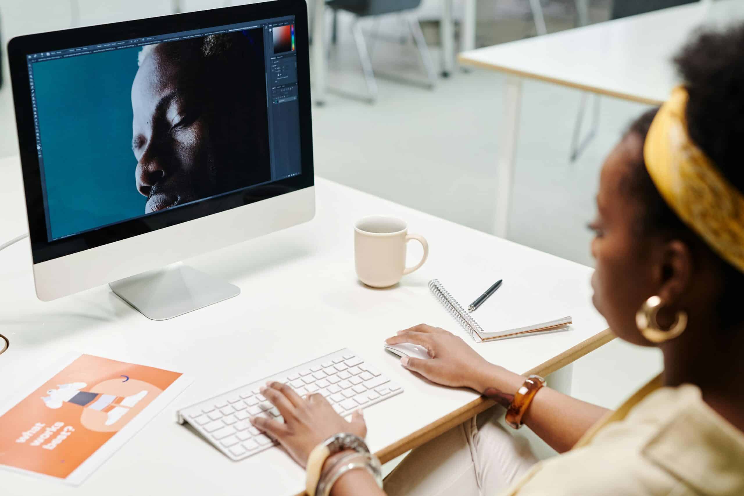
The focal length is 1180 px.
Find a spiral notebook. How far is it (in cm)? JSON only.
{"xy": [501, 313], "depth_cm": 156.9}
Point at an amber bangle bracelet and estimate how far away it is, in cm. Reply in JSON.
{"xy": [523, 400], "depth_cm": 139.4}
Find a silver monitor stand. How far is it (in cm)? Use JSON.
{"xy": [173, 291], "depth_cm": 160.9}
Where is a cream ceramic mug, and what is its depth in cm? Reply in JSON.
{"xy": [383, 250], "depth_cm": 160.6}
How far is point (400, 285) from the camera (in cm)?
164.8
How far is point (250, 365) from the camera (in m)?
1.446
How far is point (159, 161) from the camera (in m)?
1.510
